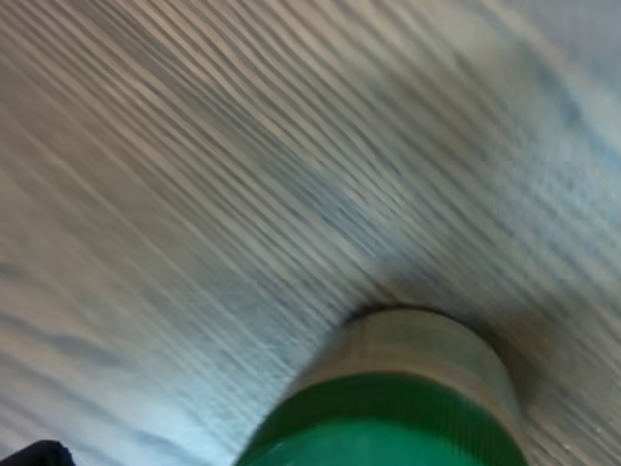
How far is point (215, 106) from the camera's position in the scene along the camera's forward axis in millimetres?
191

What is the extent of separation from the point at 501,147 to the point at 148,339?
0.130m

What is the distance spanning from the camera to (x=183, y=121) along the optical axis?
194 millimetres

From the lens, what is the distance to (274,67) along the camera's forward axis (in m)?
0.185

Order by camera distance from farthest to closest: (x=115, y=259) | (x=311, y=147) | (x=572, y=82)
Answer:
1. (x=115, y=259)
2. (x=311, y=147)
3. (x=572, y=82)

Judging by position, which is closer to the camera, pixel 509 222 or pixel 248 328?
pixel 509 222

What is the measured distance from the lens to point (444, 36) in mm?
172

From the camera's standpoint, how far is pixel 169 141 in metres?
0.197

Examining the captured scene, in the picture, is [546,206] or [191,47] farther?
[191,47]

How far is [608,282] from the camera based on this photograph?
0.167 meters

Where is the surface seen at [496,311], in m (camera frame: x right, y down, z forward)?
(0.056, 0.024, 0.176)

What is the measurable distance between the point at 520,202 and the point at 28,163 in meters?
0.160

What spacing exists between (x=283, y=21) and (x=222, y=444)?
0.454ft

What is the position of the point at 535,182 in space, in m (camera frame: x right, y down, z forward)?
(0.066, -0.015, 0.170)

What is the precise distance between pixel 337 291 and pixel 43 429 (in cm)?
12.1

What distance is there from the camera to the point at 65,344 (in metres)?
0.215

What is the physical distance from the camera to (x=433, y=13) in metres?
0.172

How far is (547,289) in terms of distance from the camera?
0.172 metres

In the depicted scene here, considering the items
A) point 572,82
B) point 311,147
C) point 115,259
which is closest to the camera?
point 572,82

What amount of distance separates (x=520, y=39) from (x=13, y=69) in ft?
0.528

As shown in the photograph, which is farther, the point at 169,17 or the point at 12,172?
the point at 12,172

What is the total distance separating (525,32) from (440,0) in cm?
2.6

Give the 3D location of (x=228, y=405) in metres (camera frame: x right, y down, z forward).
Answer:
(-0.027, 0.058, 0.202)
